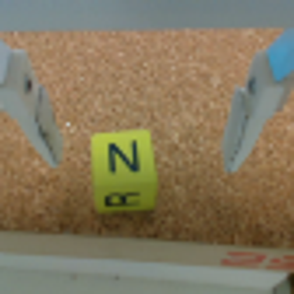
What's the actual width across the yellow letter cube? Around 3.1 centimeters.
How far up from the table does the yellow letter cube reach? Around 3.7 centimeters.
